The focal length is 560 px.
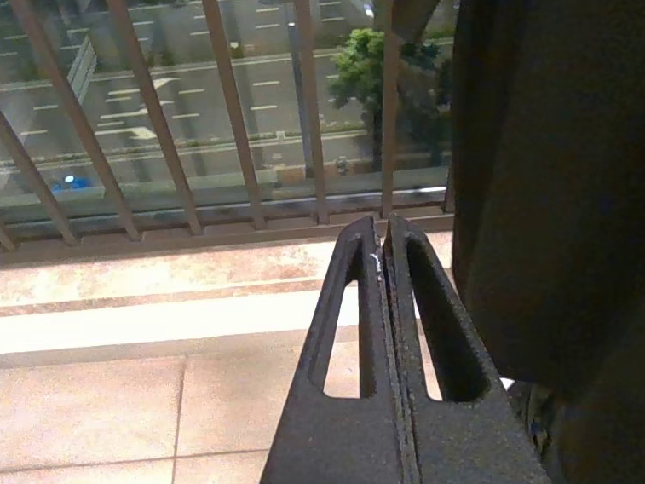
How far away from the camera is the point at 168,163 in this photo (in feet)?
3.373

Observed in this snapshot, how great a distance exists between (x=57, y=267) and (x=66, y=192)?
0.181 meters

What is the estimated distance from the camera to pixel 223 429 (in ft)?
4.023

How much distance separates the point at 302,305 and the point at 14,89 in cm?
67.5

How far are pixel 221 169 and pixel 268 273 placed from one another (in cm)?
23.1

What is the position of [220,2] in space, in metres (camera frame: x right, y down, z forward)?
(-0.146, -0.345, 0.817)

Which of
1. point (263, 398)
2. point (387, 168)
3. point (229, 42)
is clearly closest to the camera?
point (229, 42)

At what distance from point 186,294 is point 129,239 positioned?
0.546 ft

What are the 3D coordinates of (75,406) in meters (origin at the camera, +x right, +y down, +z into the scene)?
(-0.569, 0.379, 1.288)

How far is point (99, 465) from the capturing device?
1194 millimetres

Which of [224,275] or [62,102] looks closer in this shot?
[62,102]

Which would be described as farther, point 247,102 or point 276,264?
point 276,264

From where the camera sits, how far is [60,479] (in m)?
1.182

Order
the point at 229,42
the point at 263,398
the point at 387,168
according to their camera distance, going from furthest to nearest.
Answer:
the point at 263,398 → the point at 387,168 → the point at 229,42

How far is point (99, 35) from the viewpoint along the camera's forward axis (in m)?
0.856

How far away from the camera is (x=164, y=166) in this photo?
3.465 feet

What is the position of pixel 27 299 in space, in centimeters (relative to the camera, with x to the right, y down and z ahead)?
(-59.9, 11.7, 114.3)

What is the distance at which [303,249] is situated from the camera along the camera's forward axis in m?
1.172

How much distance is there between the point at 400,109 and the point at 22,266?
842 millimetres

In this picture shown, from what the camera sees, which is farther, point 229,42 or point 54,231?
point 54,231

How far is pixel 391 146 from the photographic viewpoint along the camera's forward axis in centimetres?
102.6

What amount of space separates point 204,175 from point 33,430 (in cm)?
72.1

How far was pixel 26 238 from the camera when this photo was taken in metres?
1.162
